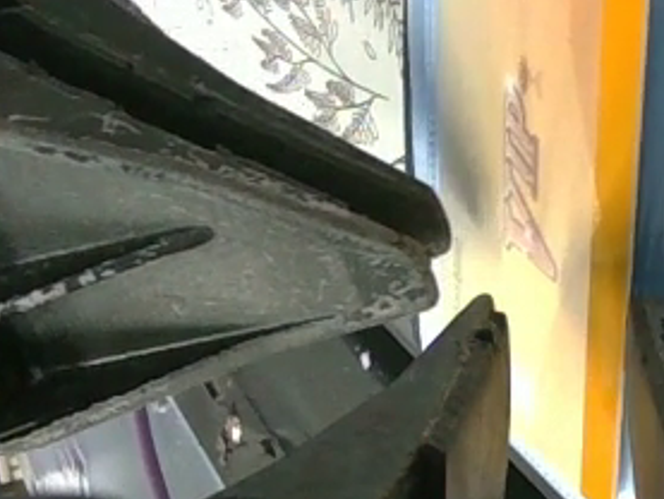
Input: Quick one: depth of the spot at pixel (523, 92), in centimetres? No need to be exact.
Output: 15 centimetres
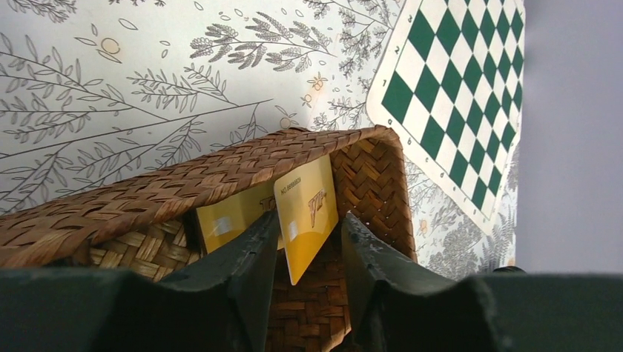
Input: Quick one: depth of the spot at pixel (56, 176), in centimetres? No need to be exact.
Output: 14 centimetres
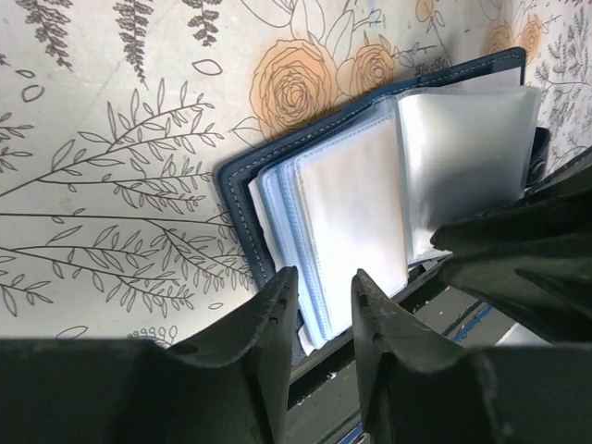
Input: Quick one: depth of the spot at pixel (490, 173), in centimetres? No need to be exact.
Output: 18 centimetres
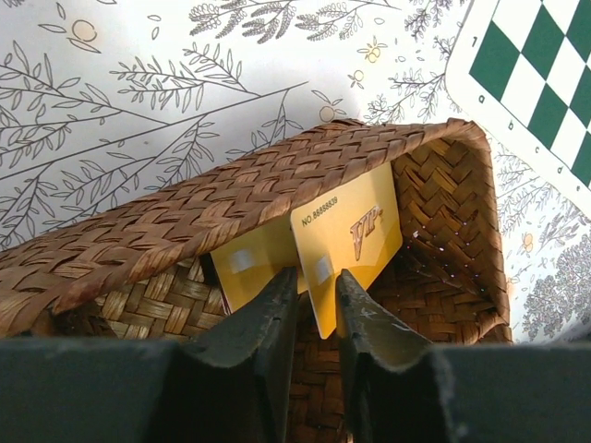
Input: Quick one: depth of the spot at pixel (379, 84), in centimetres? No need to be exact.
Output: 21 centimetres
